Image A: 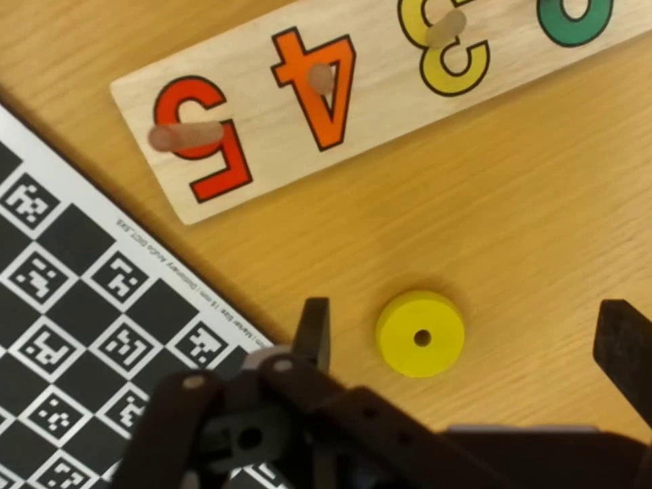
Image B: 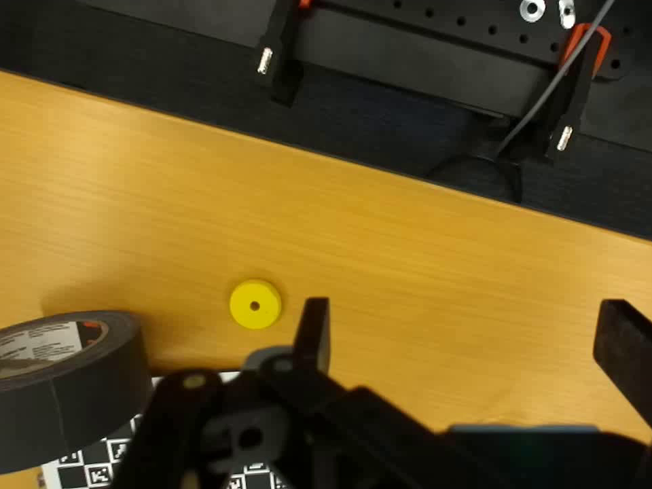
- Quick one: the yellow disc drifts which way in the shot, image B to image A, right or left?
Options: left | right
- right
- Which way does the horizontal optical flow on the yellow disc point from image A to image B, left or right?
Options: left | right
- left
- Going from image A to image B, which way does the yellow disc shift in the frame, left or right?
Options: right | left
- left
